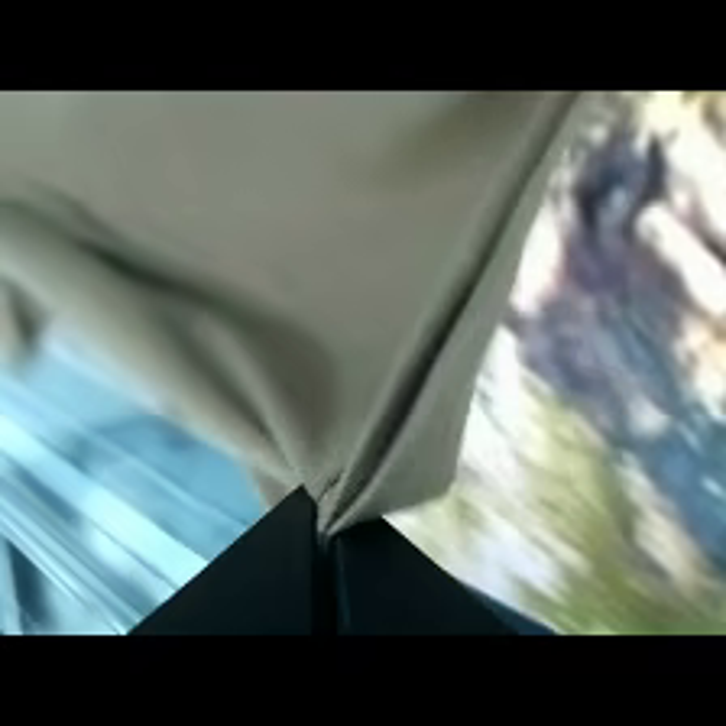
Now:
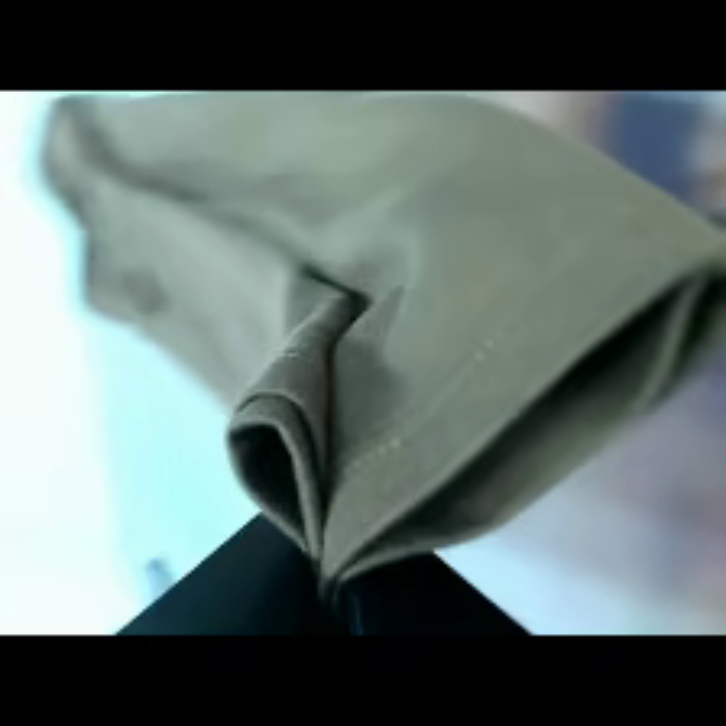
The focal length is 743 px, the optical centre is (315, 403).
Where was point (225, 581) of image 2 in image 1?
on the gripper
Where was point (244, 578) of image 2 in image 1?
on the gripper
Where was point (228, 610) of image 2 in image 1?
on the gripper
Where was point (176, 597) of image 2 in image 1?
on the gripper
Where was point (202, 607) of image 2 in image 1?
on the gripper
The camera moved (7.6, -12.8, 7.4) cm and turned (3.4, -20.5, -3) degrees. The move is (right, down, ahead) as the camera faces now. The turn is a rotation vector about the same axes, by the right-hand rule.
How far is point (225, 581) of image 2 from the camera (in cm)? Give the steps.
Match in image 1: it moves with the camera, so can't triangulate
Depth ≈ 13.8 cm
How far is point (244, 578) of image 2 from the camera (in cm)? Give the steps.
Match in image 1: it moves with the camera, so can't triangulate
Depth ≈ 13.9 cm
